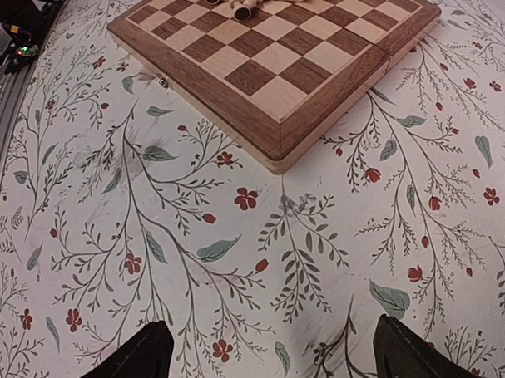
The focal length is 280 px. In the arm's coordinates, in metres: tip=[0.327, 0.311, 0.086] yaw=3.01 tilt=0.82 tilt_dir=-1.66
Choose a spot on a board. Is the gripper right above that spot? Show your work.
Board: at (276, 76)
Where the gripper would land: (277, 322)
Error right in the picture ≈ 0.005 m
Error up in the picture ≈ 0.173 m
Picture right, in the arm's axes = (cos(yaw), sin(yaw)) = (cos(3.01), sin(3.01)) = (-0.991, 0.131)
Picture up, in the arm's axes = (-sin(yaw), cos(yaw)) = (-0.131, -0.991)
Move = error right × picture right + error up × picture up = 0.005 × (-0.991, 0.131) + 0.173 × (-0.131, -0.991) = (-0.028, -0.171) m
New position = tip + move = (0.327, 0.311) + (-0.028, -0.171) = (0.299, 0.140) m
Length of the move = √((-0.028)² + (-0.171)²) = 0.173 m
Lined up (within 0.02 m)? 0.173 ≥ 0.02, so no
